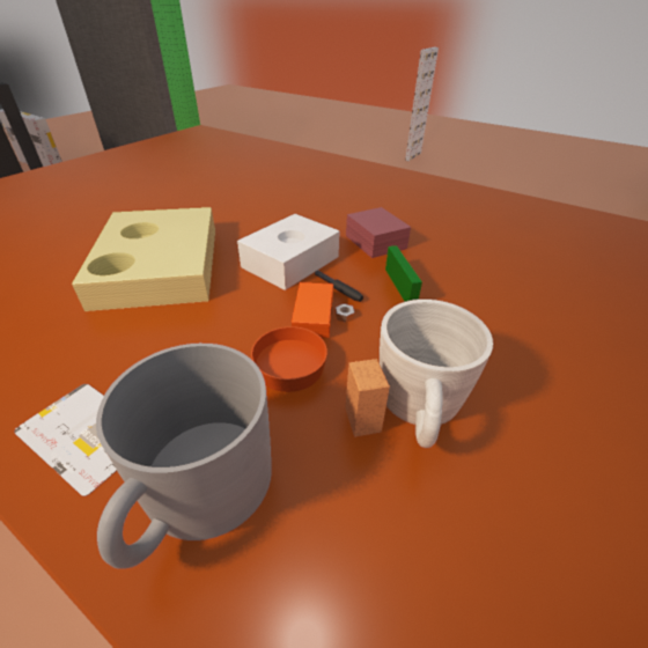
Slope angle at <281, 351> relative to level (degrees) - 0°
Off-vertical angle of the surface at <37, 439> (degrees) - 90°
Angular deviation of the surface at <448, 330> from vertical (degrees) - 4°
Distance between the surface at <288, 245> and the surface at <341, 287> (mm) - 74 millimetres
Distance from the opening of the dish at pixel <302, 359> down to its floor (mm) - 13 millimetres
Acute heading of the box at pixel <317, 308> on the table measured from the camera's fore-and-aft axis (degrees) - 3°
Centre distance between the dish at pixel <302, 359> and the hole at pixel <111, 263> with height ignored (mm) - 210 millimetres
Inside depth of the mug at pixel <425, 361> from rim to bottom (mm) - 61 millimetres
